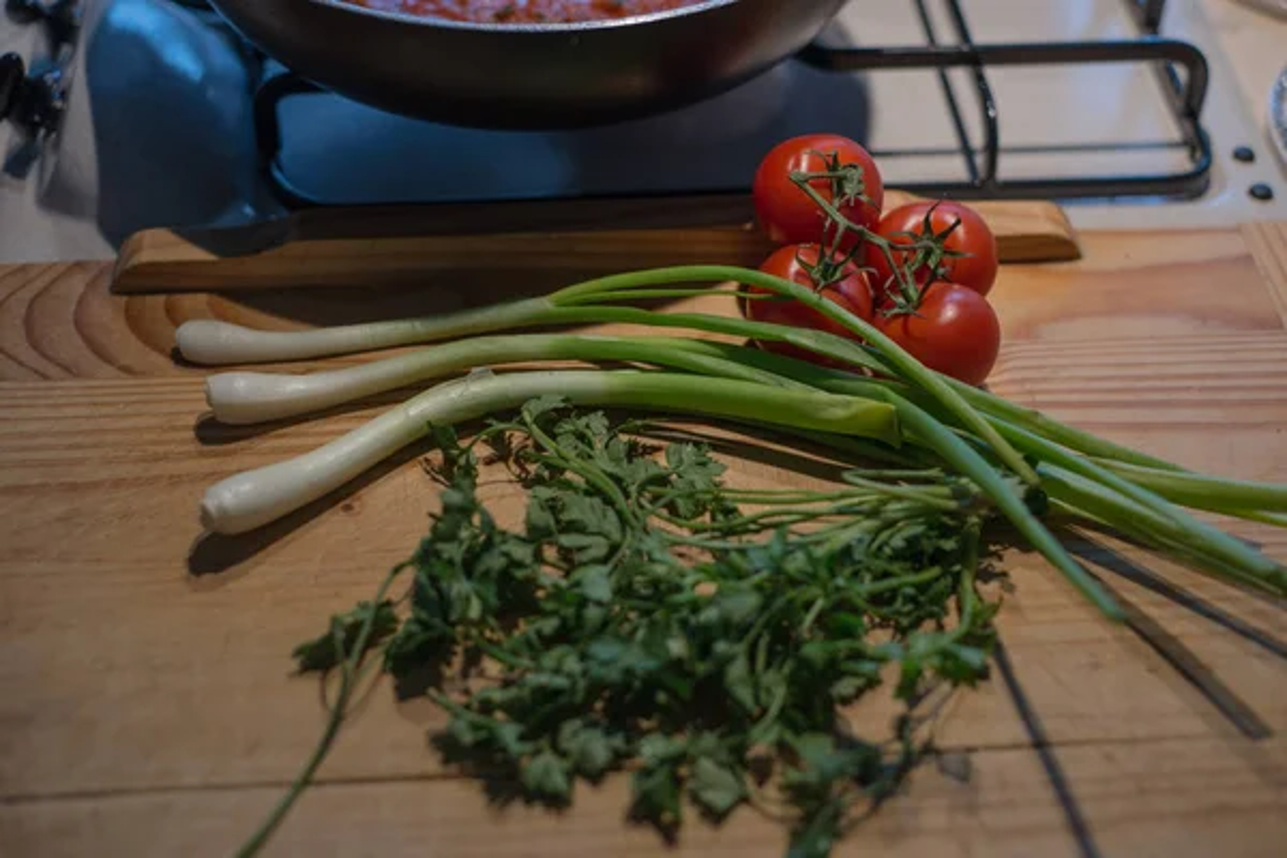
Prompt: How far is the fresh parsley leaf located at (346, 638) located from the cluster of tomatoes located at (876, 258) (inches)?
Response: 10.9 in

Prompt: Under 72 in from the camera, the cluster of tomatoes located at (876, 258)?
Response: Yep

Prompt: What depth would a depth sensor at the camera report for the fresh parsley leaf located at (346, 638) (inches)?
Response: 26.8 in

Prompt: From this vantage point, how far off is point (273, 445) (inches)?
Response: 29.6 in

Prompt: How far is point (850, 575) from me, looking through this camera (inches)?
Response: 26.4 in

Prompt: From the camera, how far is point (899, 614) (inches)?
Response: 26.8 in

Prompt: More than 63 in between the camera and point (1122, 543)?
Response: Nope

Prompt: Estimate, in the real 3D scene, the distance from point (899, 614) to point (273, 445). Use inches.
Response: 10.4 in

